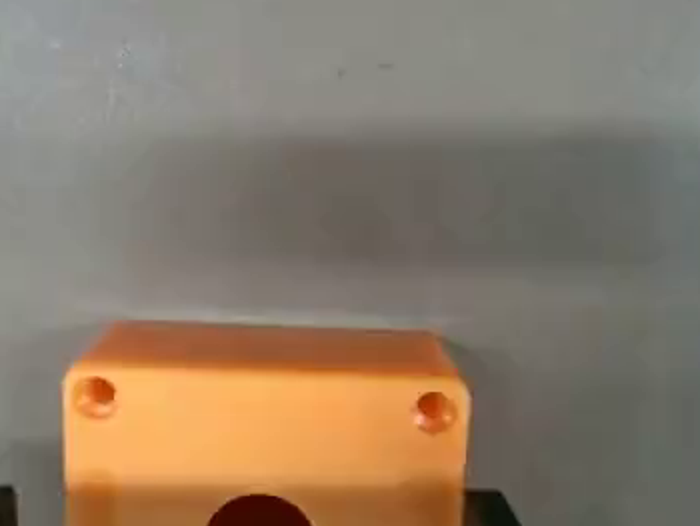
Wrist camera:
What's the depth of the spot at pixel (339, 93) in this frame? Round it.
around 17 cm

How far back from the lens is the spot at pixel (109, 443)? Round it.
around 14 cm

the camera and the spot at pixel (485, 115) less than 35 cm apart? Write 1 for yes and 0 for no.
1

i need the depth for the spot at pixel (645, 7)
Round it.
around 17 cm

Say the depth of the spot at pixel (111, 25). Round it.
around 16 cm

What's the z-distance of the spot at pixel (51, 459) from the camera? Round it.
around 18 cm

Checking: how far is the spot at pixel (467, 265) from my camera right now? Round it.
around 18 cm

